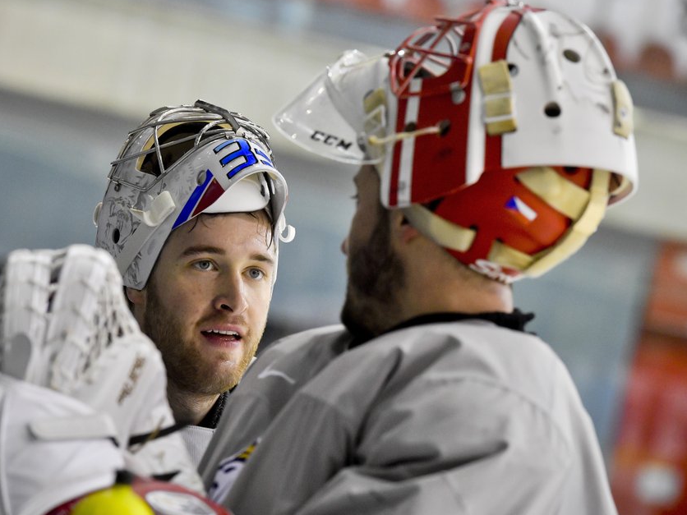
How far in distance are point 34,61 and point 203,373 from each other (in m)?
13.6

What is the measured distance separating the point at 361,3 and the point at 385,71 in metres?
16.7

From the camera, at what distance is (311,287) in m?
17.9

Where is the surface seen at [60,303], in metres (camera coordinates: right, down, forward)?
(-0.34, 0.06, 2.57)

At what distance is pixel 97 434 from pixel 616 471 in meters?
15.5

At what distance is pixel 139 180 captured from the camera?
4.69 meters

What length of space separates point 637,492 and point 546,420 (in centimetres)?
1546

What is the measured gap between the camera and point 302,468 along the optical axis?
2.65 metres

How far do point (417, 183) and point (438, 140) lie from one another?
0.22 ft

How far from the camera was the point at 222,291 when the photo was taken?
15.0 feet

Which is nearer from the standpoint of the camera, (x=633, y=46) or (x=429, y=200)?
(x=429, y=200)

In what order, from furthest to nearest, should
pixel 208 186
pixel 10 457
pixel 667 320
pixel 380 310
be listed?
pixel 667 320 → pixel 208 186 → pixel 380 310 → pixel 10 457

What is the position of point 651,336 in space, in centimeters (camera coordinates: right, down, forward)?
(265, 68, 1829)

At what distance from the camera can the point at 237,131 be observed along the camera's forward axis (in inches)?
188

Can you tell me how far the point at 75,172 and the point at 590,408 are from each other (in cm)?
477

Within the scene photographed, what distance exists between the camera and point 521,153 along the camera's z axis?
2.67 meters

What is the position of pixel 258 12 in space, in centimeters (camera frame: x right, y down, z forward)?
(-75, -216, 1874)

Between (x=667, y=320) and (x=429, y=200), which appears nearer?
(x=429, y=200)

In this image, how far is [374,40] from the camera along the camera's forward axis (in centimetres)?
1921

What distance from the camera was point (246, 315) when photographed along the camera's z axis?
4.58m

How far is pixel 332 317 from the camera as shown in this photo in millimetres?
17779

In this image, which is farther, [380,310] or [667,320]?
[667,320]

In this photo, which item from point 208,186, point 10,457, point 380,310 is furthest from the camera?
point 208,186
